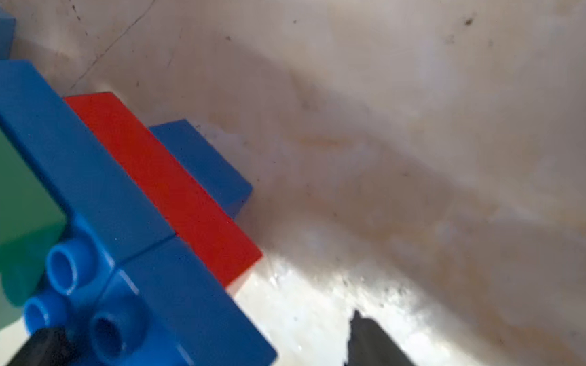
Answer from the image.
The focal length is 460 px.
How far is point (284, 197) from me, looking through this camera?
a. 0.138 metres
b. 0.037 metres
c. 0.057 metres
d. 0.089 metres
Answer:
a
For point (138, 24) and point (515, 52), which is farther from the camera?
a. point (515, 52)
b. point (138, 24)
Answer:
b
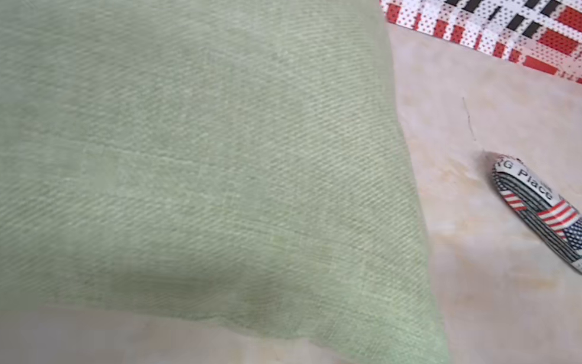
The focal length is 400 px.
How far is point (72, 135) from me, looking through this camera?
a. 0.074 metres
b. 0.151 metres
c. 0.106 metres
Answer:
b
For point (156, 136) and point (502, 105), which is farther from the camera?
a. point (156, 136)
b. point (502, 105)
Answer:
b
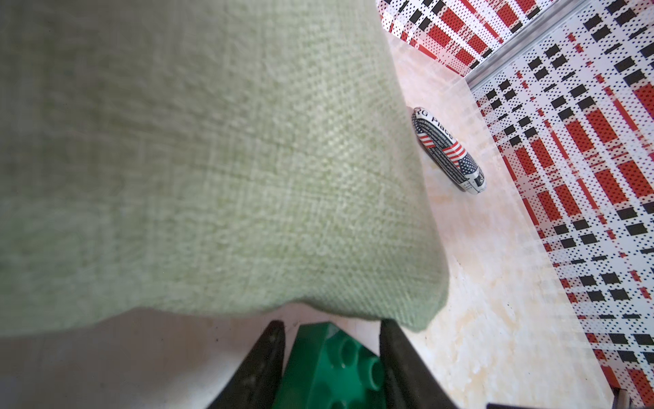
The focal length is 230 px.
How far is point (556, 226) from me, looking through this camera?
a. 3.549 metres
b. 0.994 metres
c. 1.878 metres
d. 0.526 metres
Answer:
d
For point (443, 383) and point (332, 292), which is farther from the camera?
a. point (332, 292)
b. point (443, 383)
Answer:
b
